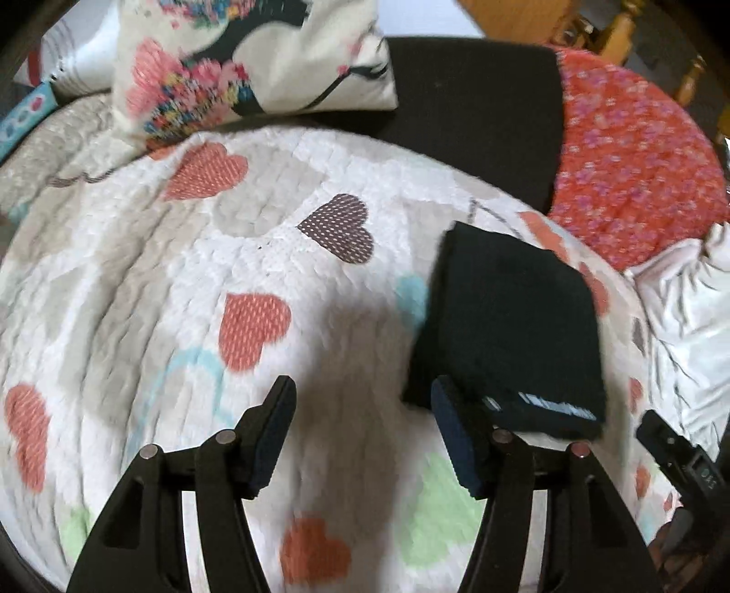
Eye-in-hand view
(1) Along the viewing direction, how far away is the spot at pixel column 289, row 126 (cm)? Reply in plain English.
Solution: The depth is 30.7 cm.
(2) Find the depth of the spot at pixel column 447, row 322. In cm, please. Reply in plain English.
Solution: Maybe 19.1 cm.
(3) distance camera the heart-patterned quilt @ column 227, row 255
In cm, please. Reply in plain English.
Solution: I'd say 21.3 cm.
(4) Estimate the distance that separates the heart-patterned quilt @ column 227, row 255 and the black cushion @ column 474, row 114. In cm, please. Reply in plain English.
Solution: About 37.9 cm apart.
(5) Camera-to-black pants @ column 510, row 329 range (cm)? Reply in plain English.
Solution: Maybe 18.9 cm.
